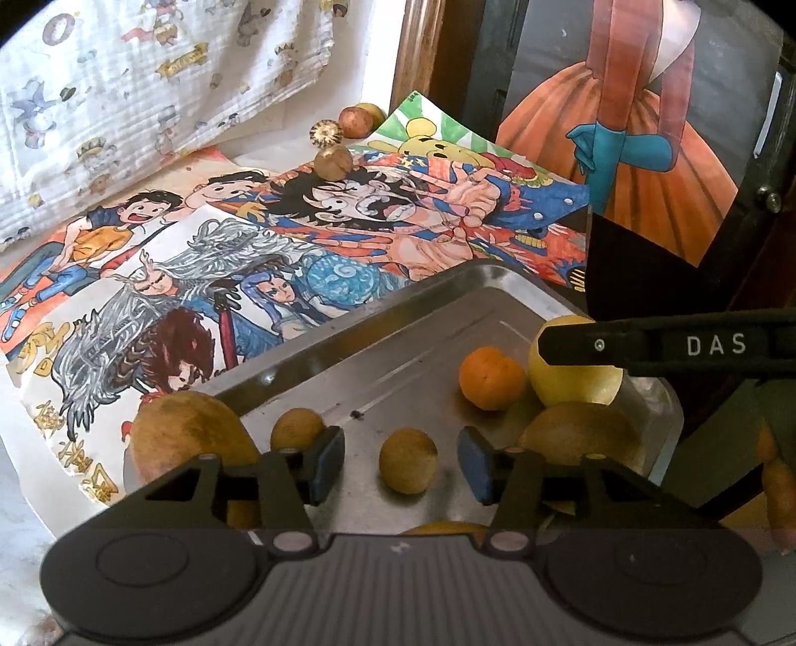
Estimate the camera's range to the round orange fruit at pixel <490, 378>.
Approximately 188 millimetres.

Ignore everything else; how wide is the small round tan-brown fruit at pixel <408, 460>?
Approximately 26 millimetres.

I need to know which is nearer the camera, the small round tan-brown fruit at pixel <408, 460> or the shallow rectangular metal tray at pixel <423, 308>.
The small round tan-brown fruit.

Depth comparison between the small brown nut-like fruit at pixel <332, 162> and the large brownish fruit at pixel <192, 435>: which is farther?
The small brown nut-like fruit.

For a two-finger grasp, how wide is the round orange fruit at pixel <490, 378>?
Approximately 37 millimetres.

